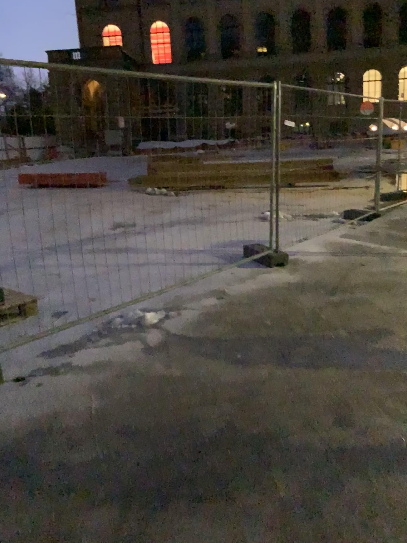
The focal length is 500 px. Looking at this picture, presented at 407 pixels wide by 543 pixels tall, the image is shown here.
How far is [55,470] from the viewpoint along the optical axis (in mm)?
2307

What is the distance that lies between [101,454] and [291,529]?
0.97m

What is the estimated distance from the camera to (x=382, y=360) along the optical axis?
328cm

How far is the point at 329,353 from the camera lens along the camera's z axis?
3.41 metres

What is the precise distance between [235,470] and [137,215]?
7.61ft

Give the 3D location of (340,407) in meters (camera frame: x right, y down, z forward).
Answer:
(0.75, 0.74, 2.75)

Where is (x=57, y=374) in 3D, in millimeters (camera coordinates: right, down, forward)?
(-940, 662, 3227)

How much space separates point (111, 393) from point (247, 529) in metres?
1.29

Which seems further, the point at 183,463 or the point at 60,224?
the point at 60,224

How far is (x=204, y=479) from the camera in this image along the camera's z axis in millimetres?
2221

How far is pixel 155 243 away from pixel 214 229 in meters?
0.69

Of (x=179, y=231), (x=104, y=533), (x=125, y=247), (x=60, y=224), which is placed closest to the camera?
(x=104, y=533)

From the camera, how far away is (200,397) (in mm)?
2893

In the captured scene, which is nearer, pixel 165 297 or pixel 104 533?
pixel 104 533

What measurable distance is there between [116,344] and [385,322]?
2076 millimetres

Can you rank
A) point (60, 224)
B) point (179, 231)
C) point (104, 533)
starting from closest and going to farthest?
point (104, 533) < point (60, 224) < point (179, 231)

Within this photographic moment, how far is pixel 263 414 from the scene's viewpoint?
271 centimetres

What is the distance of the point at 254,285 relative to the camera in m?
4.76

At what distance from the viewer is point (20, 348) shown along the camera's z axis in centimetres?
349

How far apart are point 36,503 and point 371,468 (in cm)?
146

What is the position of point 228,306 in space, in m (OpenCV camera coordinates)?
(0.22, 0.30, 4.30)

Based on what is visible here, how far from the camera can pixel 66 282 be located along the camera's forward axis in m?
3.65

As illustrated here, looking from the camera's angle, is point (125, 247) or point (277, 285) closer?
point (125, 247)
